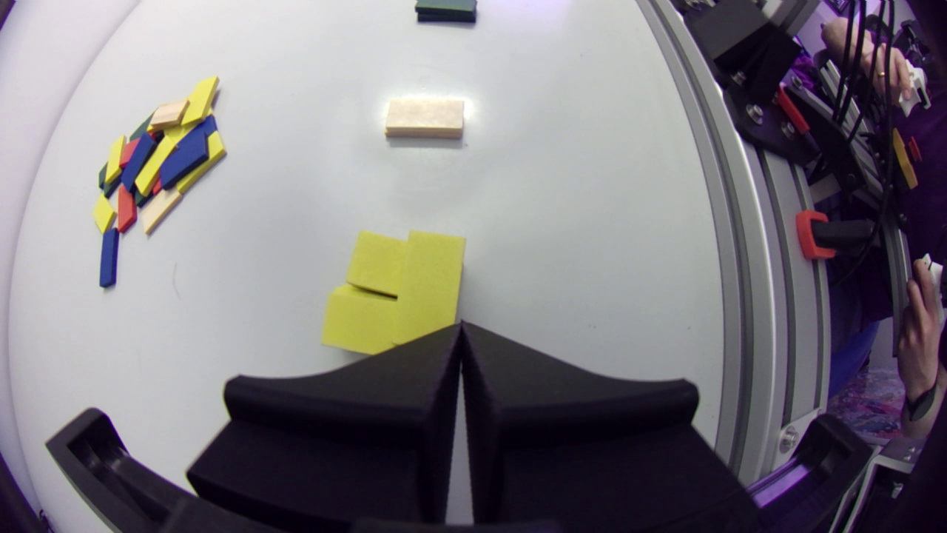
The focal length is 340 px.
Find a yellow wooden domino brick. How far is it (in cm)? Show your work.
Position in the image: (359, 309)
Opposite edges: (354, 351), (368, 291)
Apparent span = √((368 - 354)² + (351 - 291)²) = 62 px
Actual span ≈ 2.3 cm
Distance from the camera = focal length · actual span / apparent span = 340 · 2.3 / 62 = 12.6 cm
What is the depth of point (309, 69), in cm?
18.7
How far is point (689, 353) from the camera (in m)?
0.14
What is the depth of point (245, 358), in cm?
13.4
